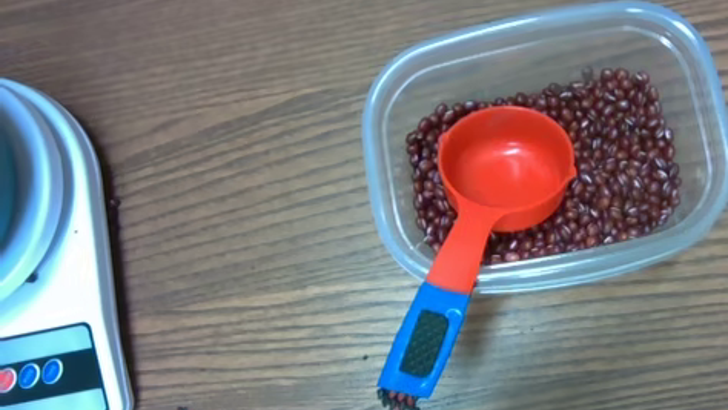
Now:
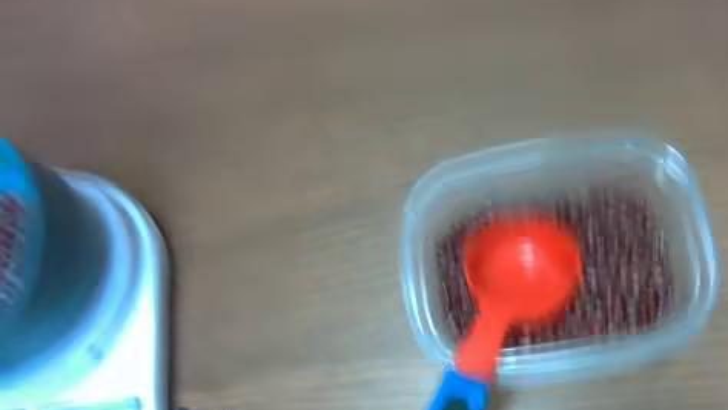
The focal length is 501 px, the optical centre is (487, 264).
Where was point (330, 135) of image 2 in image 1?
[278, 15]
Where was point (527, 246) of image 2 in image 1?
[512, 141]
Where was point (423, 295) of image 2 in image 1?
[392, 199]
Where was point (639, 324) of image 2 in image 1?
[640, 226]
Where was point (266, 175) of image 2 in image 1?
[206, 66]
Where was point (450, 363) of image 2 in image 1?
[426, 274]
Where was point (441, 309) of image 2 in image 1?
[414, 214]
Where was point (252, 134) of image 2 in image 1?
[185, 16]
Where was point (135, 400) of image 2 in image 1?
[84, 325]
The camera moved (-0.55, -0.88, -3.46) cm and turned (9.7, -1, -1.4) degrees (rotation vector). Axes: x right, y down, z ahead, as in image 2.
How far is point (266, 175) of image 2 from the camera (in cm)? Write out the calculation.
Same point in image 1: (206, 66)
Lens distortion: small
With the camera's turn undone = (206, 66) rotated by (-9.7, 1, 1.4) degrees = (235, 154)
Shift in x = 235 - 266 = -31 px
Pixels from centre = 235 - 487 = -252 px
Depth = (focal length * move right - pixels from centre * move ahead) / shift = (501 * (-0.55) - (-252) * (-3.46)) / (-31) = (-275.55 - 871.92) / (-31) = -1147.47 / (-31) = 37.0 cm
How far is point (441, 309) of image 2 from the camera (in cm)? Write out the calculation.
Same point in image 1: (414, 214)
Lens distortion: small
With the camera's turn undone = (414, 214) rotated by (-9.7, 1, 1.4) degrees = (423, 297)
Shift in x = 423 - 441 = -18 px
Pixels from centre = 423 - 487 = -64 px
Depth = (focal length * move right - pixels from centre * move ahead) / shift = (501 * (-0.55) - (-64) * (-3.46)) / (-18) = (-275.55 - 221.44) / (-18) = -496.99 / (-18) = 27.6 cm
